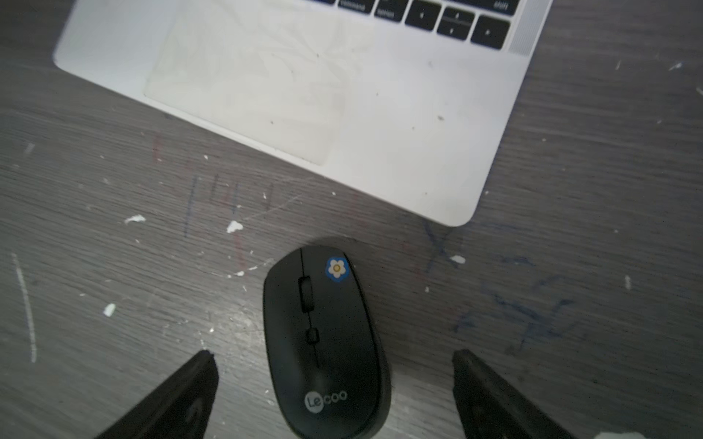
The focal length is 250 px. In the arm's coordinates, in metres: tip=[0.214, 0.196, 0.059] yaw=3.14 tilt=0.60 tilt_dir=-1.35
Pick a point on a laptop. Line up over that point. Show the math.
Laptop: at (372, 90)
Spot straight below the gripper: (348, 339)
Offset right in the picture ≈ 0.013 m
Offset up in the picture ≈ 0.128 m
Picture right, in the arm's axes = (cos(yaw), sin(yaw)) = (cos(3.14), sin(3.14)) = (-1.000, 0.002)
Picture up, in the arm's axes = (-sin(yaw), cos(yaw)) = (-0.002, -1.000)
Move = offset right × picture right + offset up × picture up = 0.013 × (-1.000, 0.002) + 0.128 × (-0.002, -1.000) = (-0.013, -0.128) m
New position = tip + move = (0.214, 0.196) + (-0.013, -0.128) = (0.201, 0.068) m
Distance to move = √((-0.013)² + (-0.128)²) = 0.129 m
Already lined up (within 0.02 m)? 0.129 ≥ 0.02, so no
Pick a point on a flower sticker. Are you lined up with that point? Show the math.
Flower sticker: at (338, 266)
Spot straight below the gripper: (348, 339)
Offset right in the picture ≈ -0.006 m
Offset up in the picture ≈ 0.032 m
Picture right, in the arm's axes = (cos(yaw), sin(yaw)) = (cos(3.14), sin(3.14)) = (-1.000, 0.002)
Picture up, in the arm's axes = (-sin(yaw), cos(yaw)) = (-0.002, -1.000)
Move = offset right × picture right + offset up × picture up = -0.006 × (-1.000, 0.002) + 0.032 × (-0.002, -1.000) = (0.006, -0.032) m
New position = tip + move = (0.214, 0.196) + (0.006, -0.032) = (0.220, 0.164) m
Distance to move = √(0.006² + (-0.032)²) = 0.033 m
Lined up (within 0.02 m)? 0.033 ≥ 0.02, so no
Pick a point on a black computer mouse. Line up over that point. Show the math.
Black computer mouse: at (330, 375)
Spot straight below the gripper: (348, 339)
Offset right in the picture ≈ -0.008 m
Offset up in the picture ≈ -0.016 m
Picture right, in the arm's axes = (cos(yaw), sin(yaw)) = (cos(3.14), sin(3.14)) = (-1.000, 0.002)
Picture up, in the arm's axes = (-sin(yaw), cos(yaw)) = (-0.002, -1.000)
Move = offset right × picture right + offset up × picture up = -0.008 × (-1.000, 0.002) + (-0.016) × (-0.002, -1.000) = (0.008, 0.016) m
New position = tip + move = (0.214, 0.196) + (0.008, 0.016) = (0.222, 0.212) m
Distance to move = √(0.008² + 0.016²) = 0.018 m
Already lined up (within 0.02 m)? 0.018 < 0.02, so yes
